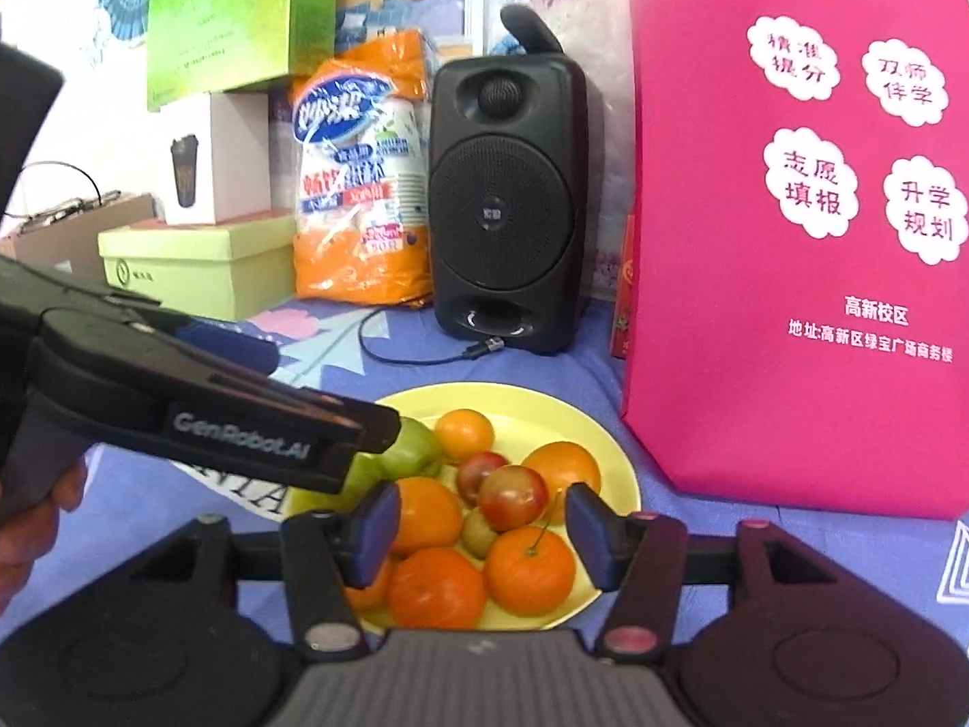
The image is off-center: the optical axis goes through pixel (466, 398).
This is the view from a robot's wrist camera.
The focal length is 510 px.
Input: Using a camera-centered coordinate system with x forward, y left, z up, where is the speaker, in inches?
Output: (13.2, -1.1, 6.8)
